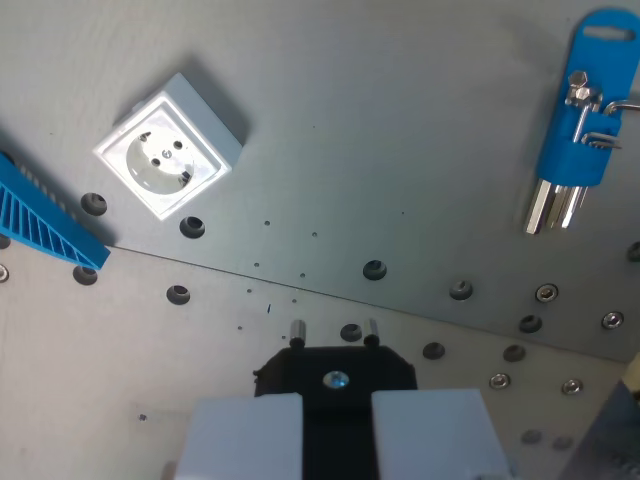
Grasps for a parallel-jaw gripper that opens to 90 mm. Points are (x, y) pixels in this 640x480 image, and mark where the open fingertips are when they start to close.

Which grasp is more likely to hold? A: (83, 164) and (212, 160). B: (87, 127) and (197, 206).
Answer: B

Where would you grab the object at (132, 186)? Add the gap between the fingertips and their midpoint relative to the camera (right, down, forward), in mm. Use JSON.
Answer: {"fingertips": [[116, 97], [203, 202]], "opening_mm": 85, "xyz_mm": [-104, -61, 397]}

